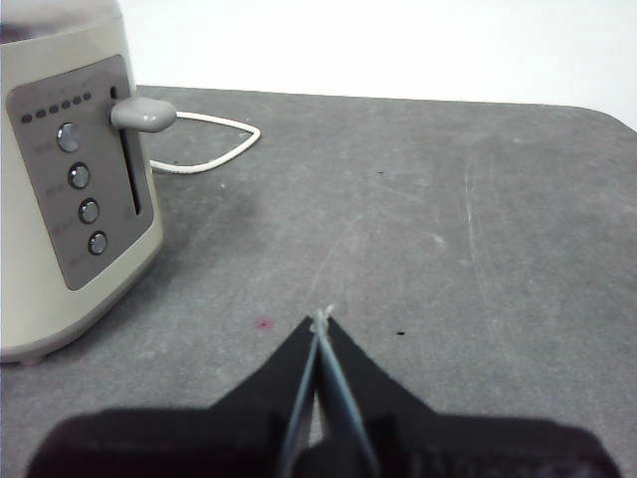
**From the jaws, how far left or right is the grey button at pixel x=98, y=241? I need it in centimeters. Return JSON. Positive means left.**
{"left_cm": 12.7}

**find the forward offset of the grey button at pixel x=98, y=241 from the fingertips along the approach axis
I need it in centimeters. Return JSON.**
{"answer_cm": 11.9}

